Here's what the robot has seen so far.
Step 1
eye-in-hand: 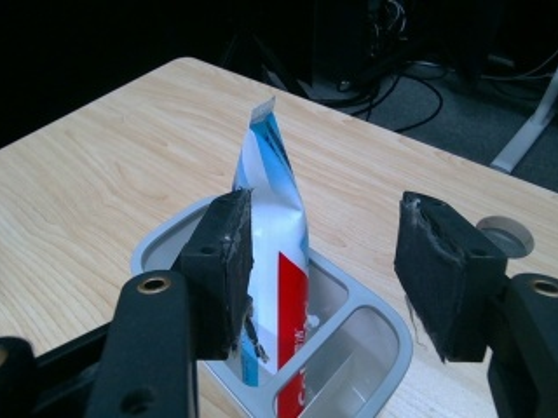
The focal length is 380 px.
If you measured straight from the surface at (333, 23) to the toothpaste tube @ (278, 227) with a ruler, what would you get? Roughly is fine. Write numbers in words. one hundred thirty-nine centimetres
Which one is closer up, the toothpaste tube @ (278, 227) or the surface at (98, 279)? the toothpaste tube @ (278, 227)
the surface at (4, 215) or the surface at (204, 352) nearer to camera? the surface at (204, 352)
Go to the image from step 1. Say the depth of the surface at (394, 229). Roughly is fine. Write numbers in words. thirty-five centimetres
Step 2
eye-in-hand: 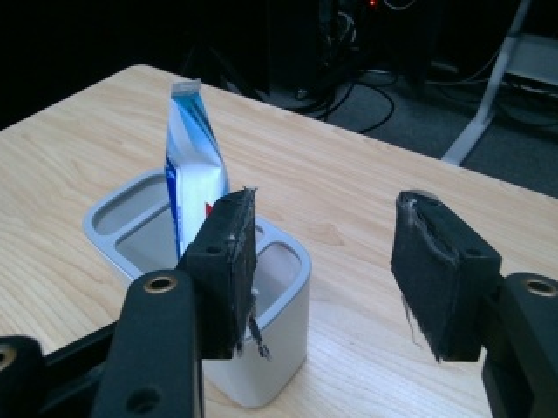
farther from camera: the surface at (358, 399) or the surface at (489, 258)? the surface at (358, 399)
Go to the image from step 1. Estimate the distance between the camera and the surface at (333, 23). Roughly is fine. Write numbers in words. one hundred thirty-eight centimetres
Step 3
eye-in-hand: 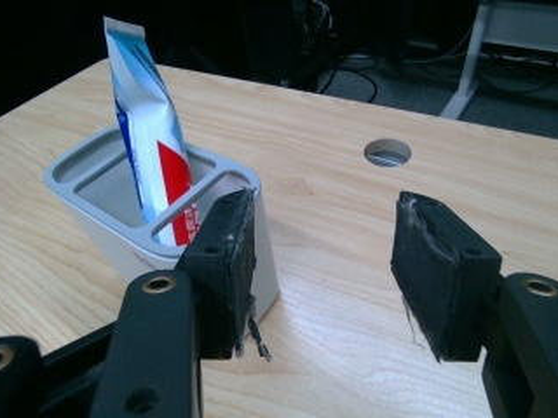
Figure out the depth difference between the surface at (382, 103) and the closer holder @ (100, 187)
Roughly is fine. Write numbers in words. one hundred thirty-eight centimetres
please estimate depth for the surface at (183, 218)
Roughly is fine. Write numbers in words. twenty-three centimetres
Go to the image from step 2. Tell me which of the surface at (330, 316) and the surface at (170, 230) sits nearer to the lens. the surface at (170, 230)
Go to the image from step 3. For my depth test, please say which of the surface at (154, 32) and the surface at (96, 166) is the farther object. the surface at (154, 32)
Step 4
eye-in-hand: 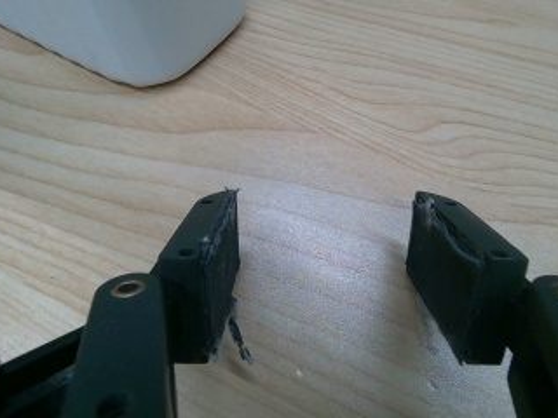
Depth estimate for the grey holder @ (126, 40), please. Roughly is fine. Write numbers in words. twelve centimetres
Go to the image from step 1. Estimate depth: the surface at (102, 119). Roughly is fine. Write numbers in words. fifty-two centimetres
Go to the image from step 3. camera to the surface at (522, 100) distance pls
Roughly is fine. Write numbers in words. one hundred fifty-four centimetres
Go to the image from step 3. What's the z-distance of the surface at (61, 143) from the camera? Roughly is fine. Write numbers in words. fifty centimetres
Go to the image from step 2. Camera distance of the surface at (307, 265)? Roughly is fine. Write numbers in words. twenty-one centimetres
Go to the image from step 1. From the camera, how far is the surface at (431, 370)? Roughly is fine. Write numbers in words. twenty-six centimetres
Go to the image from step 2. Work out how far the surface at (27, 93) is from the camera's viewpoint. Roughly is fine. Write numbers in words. ninety-two centimetres
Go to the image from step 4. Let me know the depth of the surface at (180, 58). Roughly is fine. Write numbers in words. fourteen centimetres
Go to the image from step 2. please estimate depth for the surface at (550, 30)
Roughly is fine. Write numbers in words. one hundred forty-two centimetres
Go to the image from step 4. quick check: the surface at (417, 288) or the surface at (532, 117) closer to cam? the surface at (417, 288)
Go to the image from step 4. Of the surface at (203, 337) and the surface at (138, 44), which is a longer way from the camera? the surface at (138, 44)
